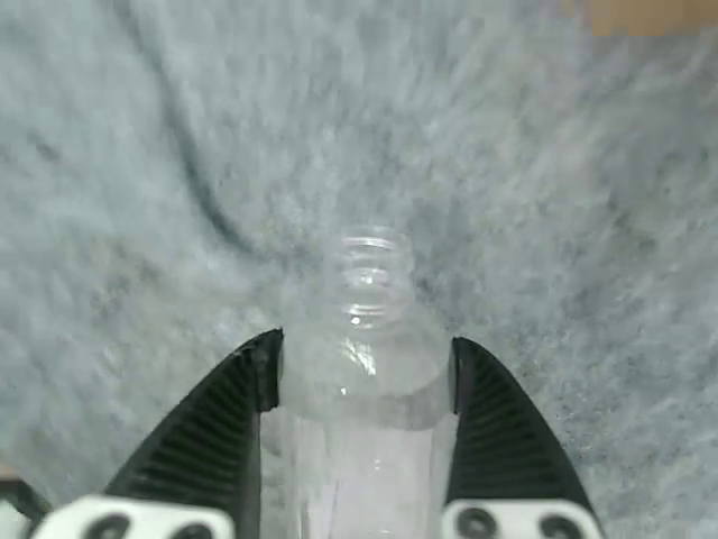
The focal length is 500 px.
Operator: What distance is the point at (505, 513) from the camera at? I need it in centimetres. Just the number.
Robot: 7.8
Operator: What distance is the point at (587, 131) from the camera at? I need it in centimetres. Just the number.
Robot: 14.8
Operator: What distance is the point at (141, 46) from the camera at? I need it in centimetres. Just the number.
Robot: 13.7
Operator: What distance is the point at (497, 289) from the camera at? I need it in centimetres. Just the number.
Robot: 16.2
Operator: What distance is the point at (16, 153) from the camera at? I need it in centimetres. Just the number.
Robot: 14.3
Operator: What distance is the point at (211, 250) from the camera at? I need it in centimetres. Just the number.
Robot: 15.2
